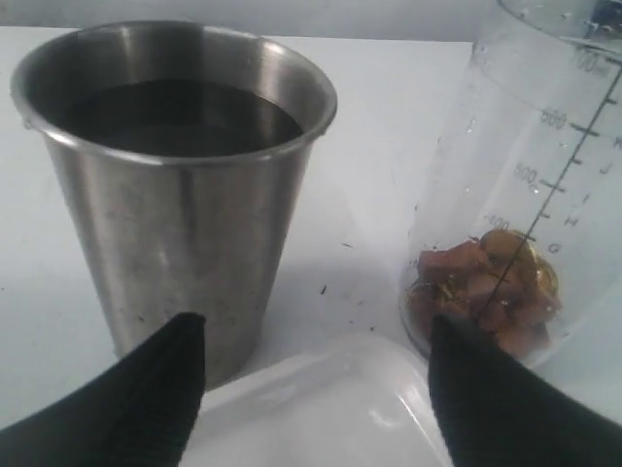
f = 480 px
Query: Between the white tray and the steel tumbler, which is further from where the shot was taken?
Result: white tray
Query: Roughly how far is the white tray @ x=321, y=413 from the steel tumbler @ x=179, y=196 in the actual scene? Give it in inches. Digits only.
Result: 4.7
Query: Estimate the steel tumbler's real width, not how big it looks in the image. Give it in inches. Digits only.
Result: 2.9
Query: The length of the steel tumbler is what? Give it in inches. Digits only.
Result: 4.1
